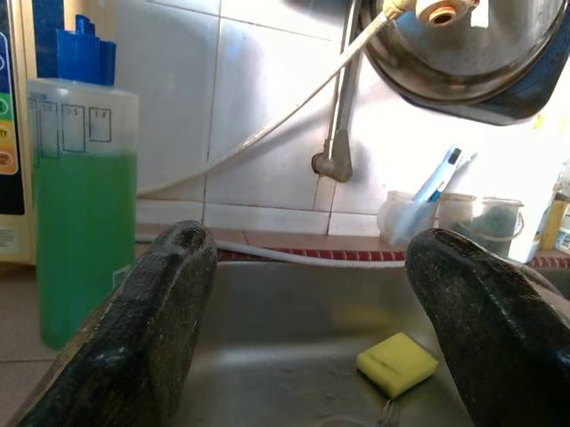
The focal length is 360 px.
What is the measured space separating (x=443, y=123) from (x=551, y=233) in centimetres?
30.9

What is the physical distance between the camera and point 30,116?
0.199m

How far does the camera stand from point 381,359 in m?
0.487

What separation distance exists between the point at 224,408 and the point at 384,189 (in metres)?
0.375

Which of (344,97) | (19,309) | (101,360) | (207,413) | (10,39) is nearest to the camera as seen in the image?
(101,360)

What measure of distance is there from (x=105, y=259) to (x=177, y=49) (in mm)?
301

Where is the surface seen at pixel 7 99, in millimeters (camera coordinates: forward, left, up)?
(249, 196, 77)

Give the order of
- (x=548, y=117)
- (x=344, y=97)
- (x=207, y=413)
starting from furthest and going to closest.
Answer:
(x=548, y=117), (x=344, y=97), (x=207, y=413)

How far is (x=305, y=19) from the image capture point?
45.6cm

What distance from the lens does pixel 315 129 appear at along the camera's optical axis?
0.501 metres

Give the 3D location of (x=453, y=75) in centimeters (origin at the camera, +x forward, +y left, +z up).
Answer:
(45.8, -21.1, 17.3)

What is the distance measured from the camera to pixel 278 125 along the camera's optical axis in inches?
17.58

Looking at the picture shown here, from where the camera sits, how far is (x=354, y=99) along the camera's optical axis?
0.503 m

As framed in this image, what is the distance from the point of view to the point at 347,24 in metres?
0.445

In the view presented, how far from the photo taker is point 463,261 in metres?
0.078

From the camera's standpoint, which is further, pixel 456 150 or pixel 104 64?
pixel 456 150

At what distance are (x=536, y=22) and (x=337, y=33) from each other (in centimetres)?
24.0

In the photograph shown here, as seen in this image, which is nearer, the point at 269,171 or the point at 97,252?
the point at 97,252

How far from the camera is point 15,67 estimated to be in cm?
24.4

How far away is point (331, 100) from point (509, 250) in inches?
14.26

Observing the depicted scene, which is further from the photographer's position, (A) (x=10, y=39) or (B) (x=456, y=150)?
(B) (x=456, y=150)

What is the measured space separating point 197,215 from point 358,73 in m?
0.295

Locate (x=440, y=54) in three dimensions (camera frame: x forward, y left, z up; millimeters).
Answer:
(446, -189, 194)
